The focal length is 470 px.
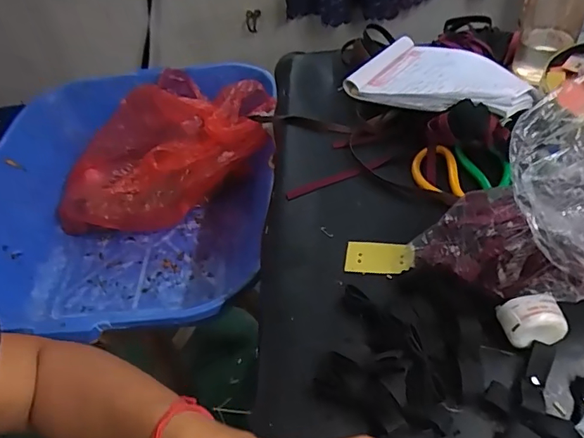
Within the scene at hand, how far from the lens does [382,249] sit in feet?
1.56

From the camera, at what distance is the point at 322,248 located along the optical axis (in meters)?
0.50

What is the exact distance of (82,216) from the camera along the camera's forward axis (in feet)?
2.87

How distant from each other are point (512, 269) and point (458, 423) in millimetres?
126

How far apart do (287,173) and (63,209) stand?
53.5 cm

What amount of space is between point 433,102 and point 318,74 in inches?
9.10

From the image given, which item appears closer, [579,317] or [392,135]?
[579,317]

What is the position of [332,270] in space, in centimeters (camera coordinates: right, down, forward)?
(4.1, 5.1, 47.1)

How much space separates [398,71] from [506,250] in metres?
0.34

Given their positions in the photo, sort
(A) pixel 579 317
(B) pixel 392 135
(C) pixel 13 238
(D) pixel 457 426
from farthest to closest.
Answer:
(C) pixel 13 238 > (B) pixel 392 135 > (A) pixel 579 317 > (D) pixel 457 426

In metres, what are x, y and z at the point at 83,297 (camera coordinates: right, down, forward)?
(-0.367, 0.138, 0.836)

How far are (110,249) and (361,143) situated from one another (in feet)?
1.83

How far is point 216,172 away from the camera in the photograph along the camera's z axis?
0.87 m

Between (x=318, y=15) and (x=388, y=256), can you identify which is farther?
(x=318, y=15)

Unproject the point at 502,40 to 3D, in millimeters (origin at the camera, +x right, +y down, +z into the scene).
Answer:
(303, -257, 681)

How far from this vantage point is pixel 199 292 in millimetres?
800

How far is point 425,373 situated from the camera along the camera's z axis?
36.7 centimetres

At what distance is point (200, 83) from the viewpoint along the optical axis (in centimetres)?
108.1

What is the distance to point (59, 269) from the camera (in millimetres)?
875

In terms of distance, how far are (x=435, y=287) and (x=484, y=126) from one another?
0.618 feet

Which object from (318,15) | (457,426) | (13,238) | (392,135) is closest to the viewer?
(457,426)

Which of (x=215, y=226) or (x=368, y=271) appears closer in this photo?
(x=368, y=271)

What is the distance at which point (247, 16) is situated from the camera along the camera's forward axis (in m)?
1.63
